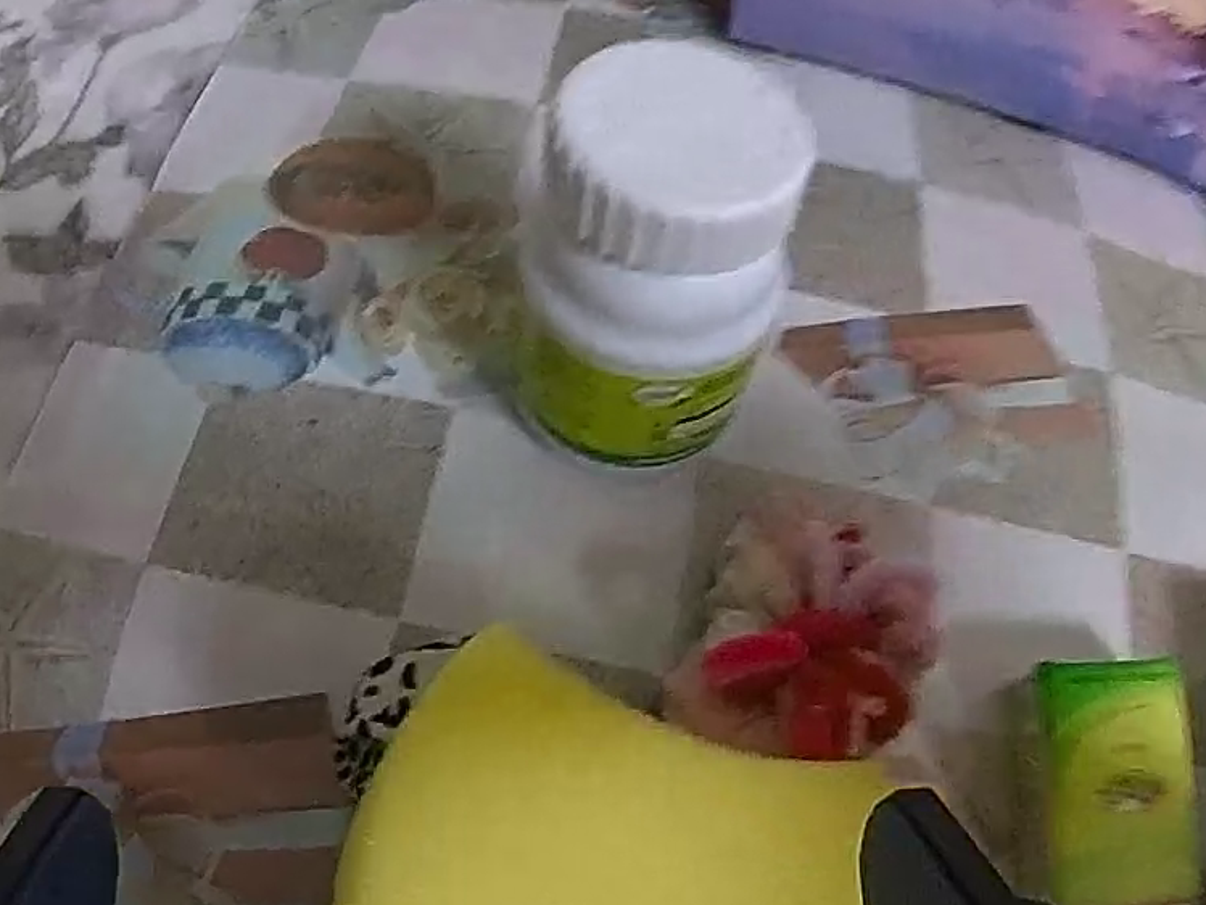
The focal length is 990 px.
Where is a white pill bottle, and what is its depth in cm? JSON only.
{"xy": [669, 165], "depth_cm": 16.6}
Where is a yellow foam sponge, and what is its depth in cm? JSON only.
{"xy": [588, 892], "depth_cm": 13.6}
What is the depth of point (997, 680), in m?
0.230
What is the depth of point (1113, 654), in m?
0.232
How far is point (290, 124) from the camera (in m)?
0.308
